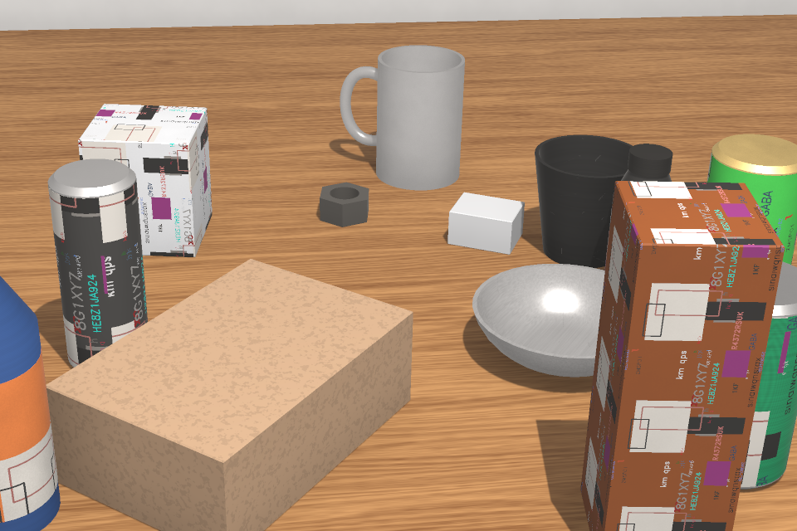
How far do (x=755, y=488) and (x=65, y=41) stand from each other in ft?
3.237

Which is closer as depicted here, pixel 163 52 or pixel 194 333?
pixel 194 333

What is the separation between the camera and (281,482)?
2.255 feet

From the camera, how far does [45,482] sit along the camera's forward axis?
2.217 feet

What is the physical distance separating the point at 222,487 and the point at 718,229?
276mm

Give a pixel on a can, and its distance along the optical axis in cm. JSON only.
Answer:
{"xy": [97, 254], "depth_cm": 77.2}

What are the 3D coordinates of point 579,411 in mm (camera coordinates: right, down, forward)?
(114, 92, 795)

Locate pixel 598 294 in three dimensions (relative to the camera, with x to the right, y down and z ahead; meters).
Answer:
(0.141, 0.020, 0.889)

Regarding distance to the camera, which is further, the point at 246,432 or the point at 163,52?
the point at 163,52

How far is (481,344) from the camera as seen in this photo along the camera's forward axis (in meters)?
0.864

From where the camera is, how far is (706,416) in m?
0.615

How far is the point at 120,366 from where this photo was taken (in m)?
0.708

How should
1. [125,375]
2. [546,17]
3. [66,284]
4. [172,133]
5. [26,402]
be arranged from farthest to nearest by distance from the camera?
1. [546,17]
2. [172,133]
3. [66,284]
4. [125,375]
5. [26,402]

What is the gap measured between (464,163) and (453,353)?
33.0 cm

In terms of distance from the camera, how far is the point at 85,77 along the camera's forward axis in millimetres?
1324

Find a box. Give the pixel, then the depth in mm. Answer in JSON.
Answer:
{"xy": [231, 401], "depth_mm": 680}

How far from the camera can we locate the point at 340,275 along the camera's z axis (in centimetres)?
94.9

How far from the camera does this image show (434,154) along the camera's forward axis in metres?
1.076

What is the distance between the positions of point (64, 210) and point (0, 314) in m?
0.147
